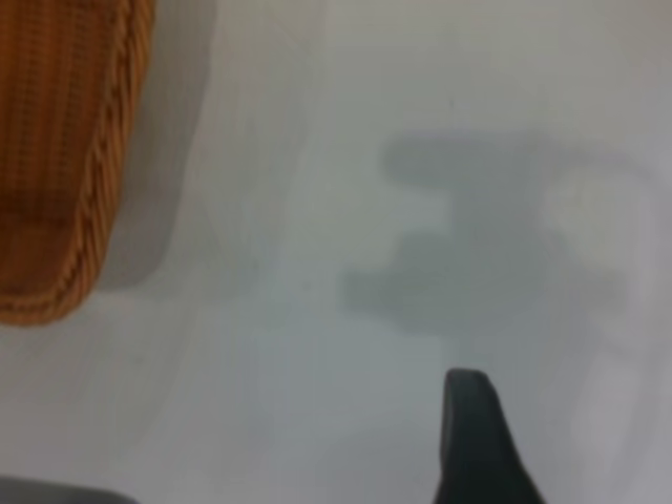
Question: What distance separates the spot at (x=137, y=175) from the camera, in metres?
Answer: 0.367

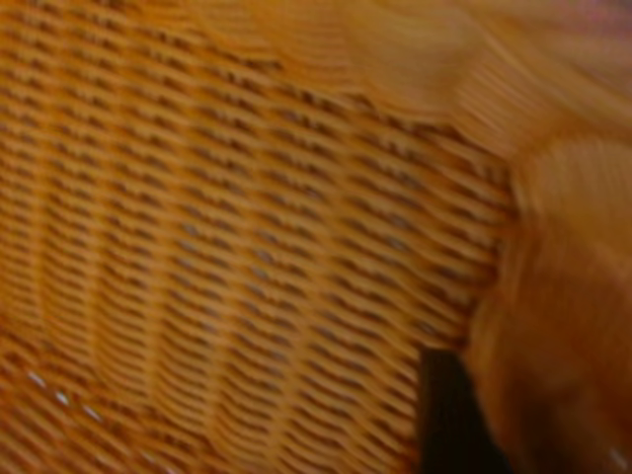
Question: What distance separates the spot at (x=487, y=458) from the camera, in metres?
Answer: 0.086

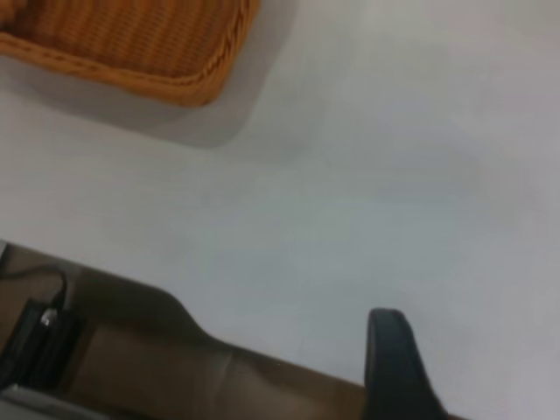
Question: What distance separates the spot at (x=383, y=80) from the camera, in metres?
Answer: 0.477

